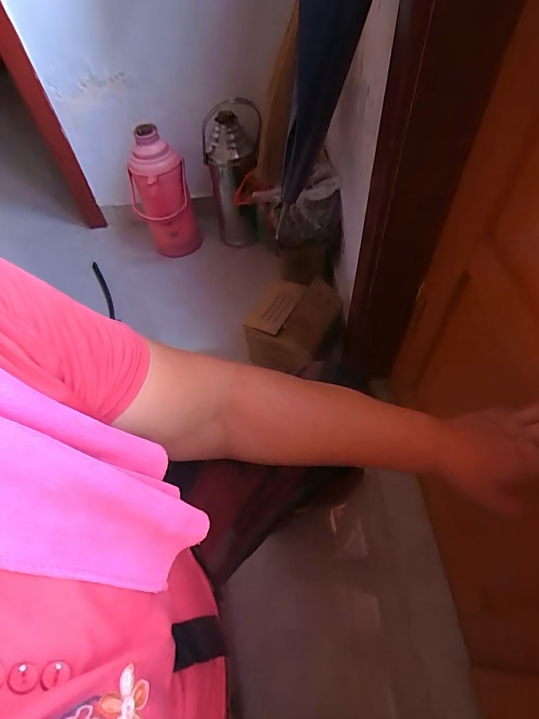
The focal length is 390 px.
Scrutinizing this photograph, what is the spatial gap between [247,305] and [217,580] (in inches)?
36.03

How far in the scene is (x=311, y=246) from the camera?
102.6 cm

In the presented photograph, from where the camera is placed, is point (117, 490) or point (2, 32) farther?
point (2, 32)

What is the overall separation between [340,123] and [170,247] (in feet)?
2.086

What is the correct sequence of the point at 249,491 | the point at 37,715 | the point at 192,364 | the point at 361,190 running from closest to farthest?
the point at 37,715
the point at 192,364
the point at 249,491
the point at 361,190

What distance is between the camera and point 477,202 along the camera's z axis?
61.7cm

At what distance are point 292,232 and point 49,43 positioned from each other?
774 millimetres

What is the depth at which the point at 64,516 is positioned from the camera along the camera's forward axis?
0.679 feet

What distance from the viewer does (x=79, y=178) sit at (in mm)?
1280

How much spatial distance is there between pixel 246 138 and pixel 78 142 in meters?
0.505

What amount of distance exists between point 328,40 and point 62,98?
2.803ft

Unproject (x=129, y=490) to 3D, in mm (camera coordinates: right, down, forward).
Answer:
(-79, 74, 219)

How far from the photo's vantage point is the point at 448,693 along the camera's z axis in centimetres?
67.1

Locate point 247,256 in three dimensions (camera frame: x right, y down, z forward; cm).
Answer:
(-7.3, -33.7, 127.7)

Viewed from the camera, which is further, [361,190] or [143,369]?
[361,190]

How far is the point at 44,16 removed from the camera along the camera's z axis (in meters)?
0.945

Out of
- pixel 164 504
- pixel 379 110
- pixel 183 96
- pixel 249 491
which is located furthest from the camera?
pixel 183 96

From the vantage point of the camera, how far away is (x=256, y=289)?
125.0 cm

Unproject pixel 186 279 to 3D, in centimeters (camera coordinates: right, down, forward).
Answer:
(-28.5, -27.6, 134.9)

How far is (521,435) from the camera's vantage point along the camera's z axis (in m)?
0.379

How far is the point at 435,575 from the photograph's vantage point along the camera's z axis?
77.5 cm

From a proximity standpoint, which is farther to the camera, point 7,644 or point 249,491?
point 249,491

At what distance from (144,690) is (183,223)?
3.870 ft
